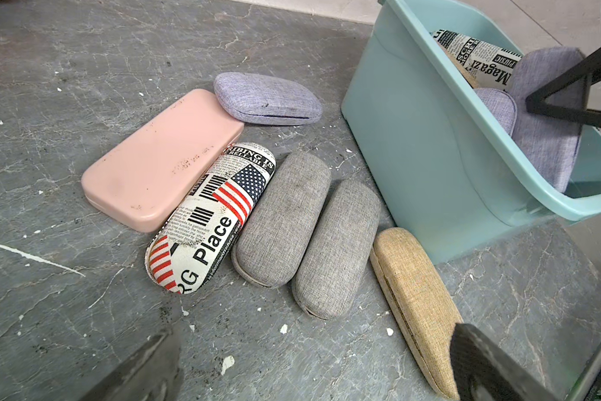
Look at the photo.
How far does the hand need to go straight ahead to be even with the lilac case seen at (550, 152)? In m, please.
~0.182 m.
How far across, left or right, is the lilac case seen at (550, 152) from the jaws? In m, please.
0.209 m to the right.
